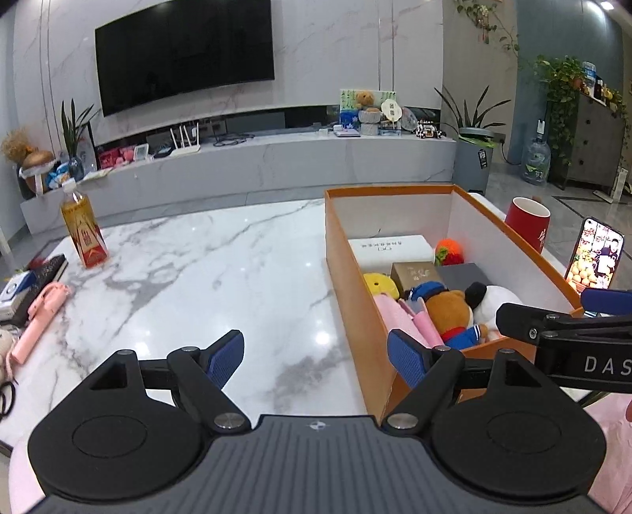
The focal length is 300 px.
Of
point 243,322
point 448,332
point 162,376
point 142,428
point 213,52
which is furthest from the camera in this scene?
point 213,52

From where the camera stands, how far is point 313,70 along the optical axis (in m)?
1.573

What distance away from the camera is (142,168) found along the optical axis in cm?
153.8

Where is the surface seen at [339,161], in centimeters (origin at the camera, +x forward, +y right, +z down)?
(171.5, 13.9, -61.2)

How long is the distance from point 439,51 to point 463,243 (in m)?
1.915

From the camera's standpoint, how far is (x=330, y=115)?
1.802 metres

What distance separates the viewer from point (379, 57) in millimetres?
1548

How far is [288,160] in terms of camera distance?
5.479ft

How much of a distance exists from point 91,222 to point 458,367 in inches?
23.79

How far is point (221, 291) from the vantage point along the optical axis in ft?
1.334

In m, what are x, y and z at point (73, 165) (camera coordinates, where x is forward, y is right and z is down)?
(1.463, -1.709, -0.686)

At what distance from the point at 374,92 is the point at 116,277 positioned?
6.000 ft

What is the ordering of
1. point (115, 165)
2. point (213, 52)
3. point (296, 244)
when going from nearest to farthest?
point (296, 244) < point (213, 52) < point (115, 165)

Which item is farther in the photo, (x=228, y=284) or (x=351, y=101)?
(x=351, y=101)

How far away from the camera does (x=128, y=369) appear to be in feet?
0.246

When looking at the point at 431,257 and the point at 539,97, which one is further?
the point at 539,97

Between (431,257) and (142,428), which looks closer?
(142,428)

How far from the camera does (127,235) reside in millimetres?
568

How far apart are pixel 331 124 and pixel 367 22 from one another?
777 millimetres

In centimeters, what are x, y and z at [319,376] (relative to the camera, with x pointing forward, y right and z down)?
(29.2, 0.4, 11.7)

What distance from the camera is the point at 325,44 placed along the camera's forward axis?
147.6 centimetres

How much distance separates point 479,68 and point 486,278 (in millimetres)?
2151

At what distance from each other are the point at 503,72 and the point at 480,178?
104.9 centimetres
